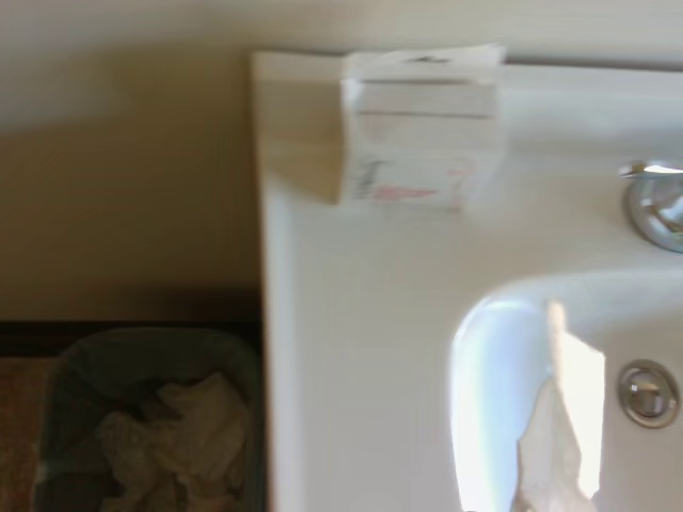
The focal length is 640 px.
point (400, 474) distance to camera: 34.5 centimetres
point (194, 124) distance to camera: 42.8 centimetres
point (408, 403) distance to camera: 35.7 centimetres
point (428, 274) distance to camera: 38.2 centimetres
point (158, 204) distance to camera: 56.9 centimetres
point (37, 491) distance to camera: 74.0 centimetres
